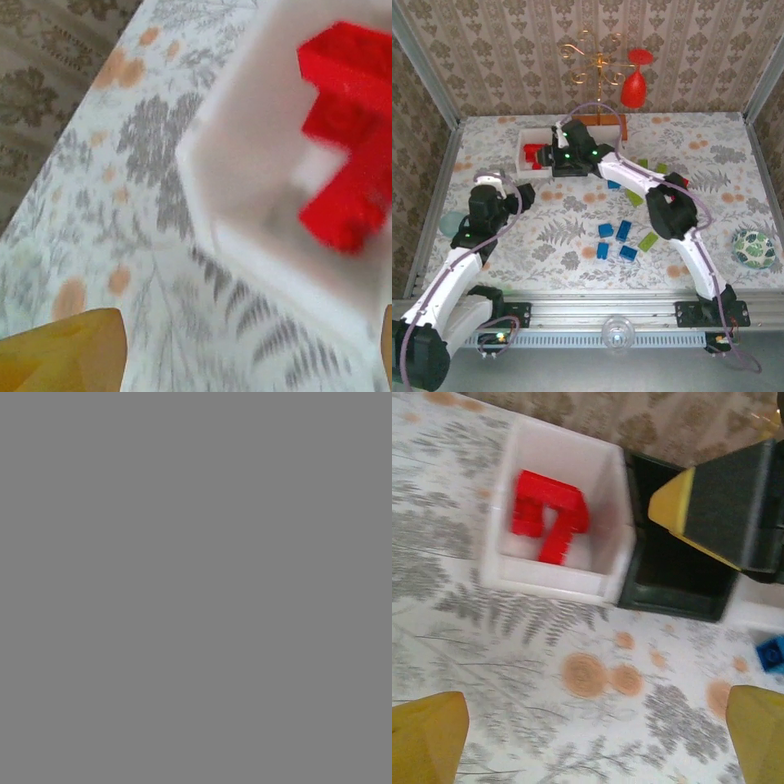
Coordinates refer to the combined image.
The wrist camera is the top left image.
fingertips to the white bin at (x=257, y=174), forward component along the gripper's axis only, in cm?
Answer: 13.7 centimeters
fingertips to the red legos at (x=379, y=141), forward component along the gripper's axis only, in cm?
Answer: 11.2 centimeters
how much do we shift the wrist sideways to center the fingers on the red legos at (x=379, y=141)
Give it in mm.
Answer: right: 59 millimeters
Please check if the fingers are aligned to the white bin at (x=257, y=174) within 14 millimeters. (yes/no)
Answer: no
